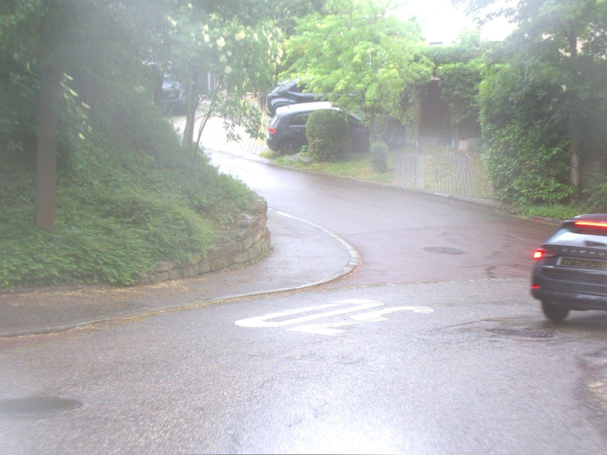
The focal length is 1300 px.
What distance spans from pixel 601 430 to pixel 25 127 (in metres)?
13.1

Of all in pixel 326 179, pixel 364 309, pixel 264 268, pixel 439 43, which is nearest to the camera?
pixel 364 309

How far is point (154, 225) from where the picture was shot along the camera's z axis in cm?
1963

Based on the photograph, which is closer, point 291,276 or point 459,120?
point 291,276

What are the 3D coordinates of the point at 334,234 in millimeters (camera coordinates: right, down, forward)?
(637, 145, 26719)

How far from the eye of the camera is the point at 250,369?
11.7 m

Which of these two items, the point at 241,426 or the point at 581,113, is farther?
the point at 581,113

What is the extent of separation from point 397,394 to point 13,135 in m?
11.5

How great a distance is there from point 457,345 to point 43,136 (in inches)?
343

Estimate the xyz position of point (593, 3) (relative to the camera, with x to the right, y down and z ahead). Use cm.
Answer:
(627, -481, 2820)

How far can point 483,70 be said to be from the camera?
38574mm

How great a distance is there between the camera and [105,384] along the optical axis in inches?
414

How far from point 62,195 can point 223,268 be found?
150 inches

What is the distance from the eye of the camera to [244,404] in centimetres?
961

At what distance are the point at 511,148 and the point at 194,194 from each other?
1212 centimetres

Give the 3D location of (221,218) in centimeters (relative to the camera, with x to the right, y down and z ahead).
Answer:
(-141, -15, 2247)

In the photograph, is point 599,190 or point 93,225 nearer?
point 93,225

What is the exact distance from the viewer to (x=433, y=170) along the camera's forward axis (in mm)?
36817

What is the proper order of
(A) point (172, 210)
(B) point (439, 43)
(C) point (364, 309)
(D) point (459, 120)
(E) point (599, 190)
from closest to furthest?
1. (C) point (364, 309)
2. (A) point (172, 210)
3. (E) point (599, 190)
4. (D) point (459, 120)
5. (B) point (439, 43)

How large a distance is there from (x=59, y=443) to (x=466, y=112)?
105 feet

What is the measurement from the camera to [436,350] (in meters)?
13.8

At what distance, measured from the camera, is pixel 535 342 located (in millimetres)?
14964

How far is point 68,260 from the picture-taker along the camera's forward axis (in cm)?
1695
